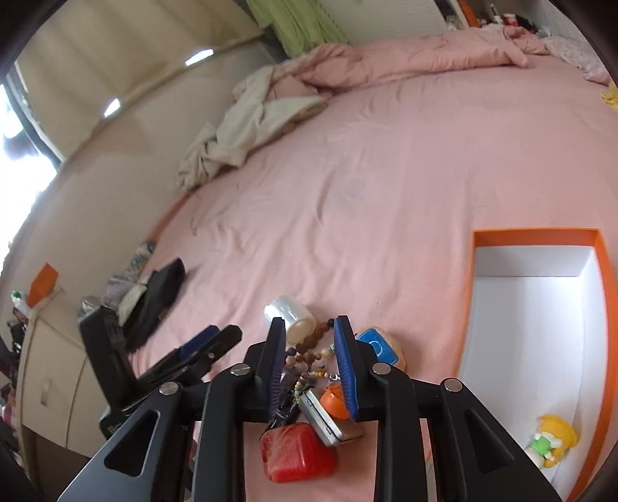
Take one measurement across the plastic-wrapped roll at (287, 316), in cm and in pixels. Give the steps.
Actual size ≈ 5.3 cm
Edges: (273, 300), (306, 336)
Size in the image = √((306 - 273)² + (336 - 300)²) = 49 px
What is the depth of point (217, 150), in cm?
82.5
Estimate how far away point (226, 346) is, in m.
0.19
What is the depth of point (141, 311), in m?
0.44
